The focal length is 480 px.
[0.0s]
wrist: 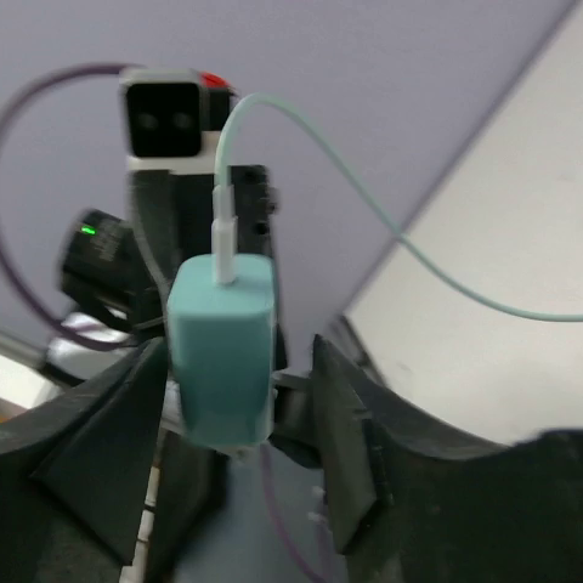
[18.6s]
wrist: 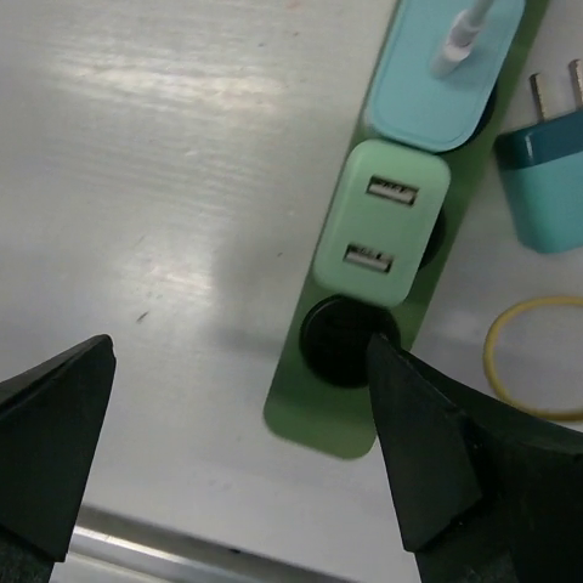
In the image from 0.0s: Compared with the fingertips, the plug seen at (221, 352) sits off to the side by 0.003 m to the left.
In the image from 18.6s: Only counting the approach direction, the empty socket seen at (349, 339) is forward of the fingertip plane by 0.018 m.
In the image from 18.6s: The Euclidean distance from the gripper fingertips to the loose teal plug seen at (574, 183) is 0.125 m.
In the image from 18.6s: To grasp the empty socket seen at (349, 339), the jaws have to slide right.
